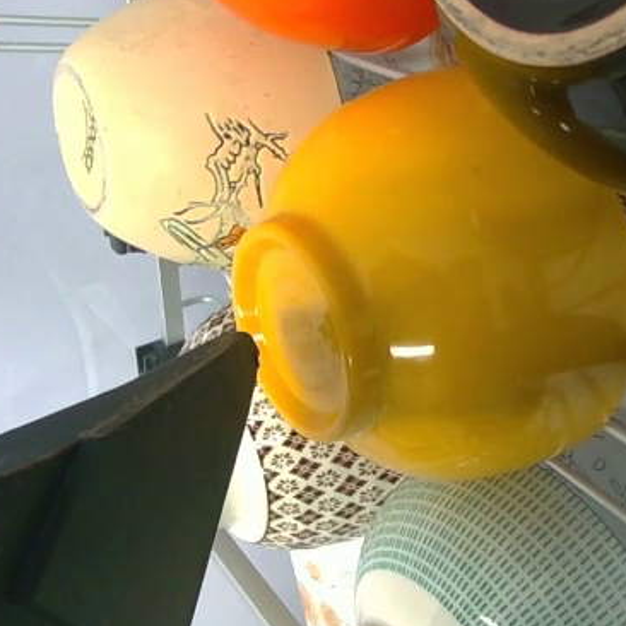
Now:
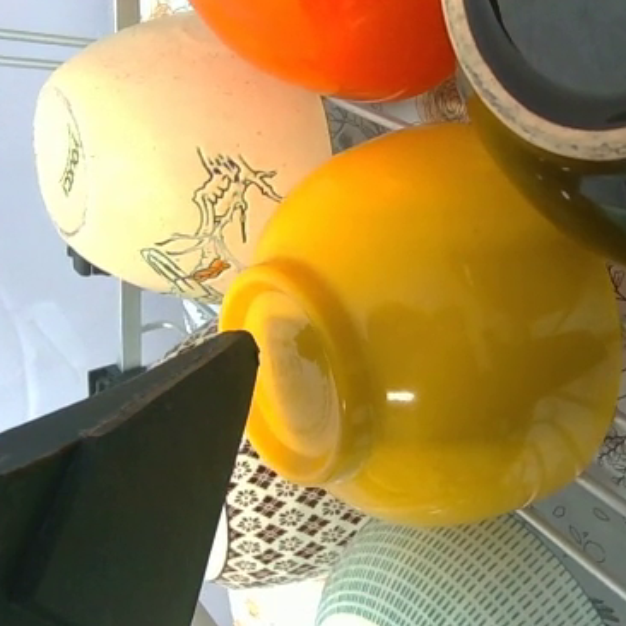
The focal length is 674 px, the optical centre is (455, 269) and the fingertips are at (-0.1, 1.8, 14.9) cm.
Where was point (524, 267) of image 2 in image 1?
[533, 208]
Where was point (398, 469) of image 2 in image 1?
[415, 423]
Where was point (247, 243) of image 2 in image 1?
[264, 208]
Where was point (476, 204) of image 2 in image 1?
[477, 145]
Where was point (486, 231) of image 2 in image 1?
[488, 171]
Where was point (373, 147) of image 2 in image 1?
[373, 98]
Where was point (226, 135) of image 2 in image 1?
[234, 100]
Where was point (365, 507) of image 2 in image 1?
[395, 465]
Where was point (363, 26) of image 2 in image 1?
out of view
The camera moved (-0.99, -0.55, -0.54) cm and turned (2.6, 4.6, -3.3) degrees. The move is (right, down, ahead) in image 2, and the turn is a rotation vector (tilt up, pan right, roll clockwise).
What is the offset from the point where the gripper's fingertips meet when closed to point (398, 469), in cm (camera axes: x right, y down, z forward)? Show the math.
Match in image 1: (415, 423)
Lens distortion: small
Without the rotation = (415, 423) rotated by (-2.6, -4.6, 3.3) degrees = (350, 453)
Disparity in x = 350 − 398 = -48 px
Pixels from centre = 350 − 455 = -105 px
Depth = (focal length × move right − pixels from centre × move ahead) ÷ disparity = (674 × (-0.99) − (-105) × (-0.54)) ÷ (-48) = (-667.26 − 56.7) ÷ (-48) = -723.96 ÷ (-48) = 15.1 cm
Right of the camera = (x − centre x) × depth ÷ focal length = (398 − 455) × 15.1 ÷ 674 = -1.3 cm
Down from the camera = (y − centre y) × depth ÷ focal length = (469 − 269) × 15.1 ÷ 674 = 4.5 cm
Offset = (right, down, depth) − fingertips = (-1.3, 4.5, 15.1) − (-0.1, 1.8, 14.9) = (-1.2, 2.7, 0.2) cm
Between the fingers? no
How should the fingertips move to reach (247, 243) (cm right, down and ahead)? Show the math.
Match in image 1: (264, 208)
Lens distortion: small
Without the rotation = (264, 208) rotated by (-2.6, -4.6, 3.3) degrees = (208, 225)
Disparity in x = 208 − 247 = -39 px
Pixels from centre = 208 − 455 = -247 px
Depth = (focal length × move right − pixels from centre × move ahead) ÷ disparity = (674 × (-0.99) − (-247) × (-0.54)) ÷ (-39) = (-667.26 − 133.38) ÷ (-39) = -800.64 ÷ (-39) = 20.5 cm
Right of the camera = (x − centre x) × depth ÷ focal length = (247 − 455) × 20.5 ÷ 674 = -6.3 cm
Down from the camera = (y − centre y) × depth ÷ focal length = (243 − 269) × 20.5 ÷ 674 = -0.8 cm
Offset = (right, down, depth) − fingertips = (-6.3, -0.8, 20.5) − (-0.1, 1.8, 14.9) = (-6.2, -2.6, 5.6) cm
Between the fingers? no
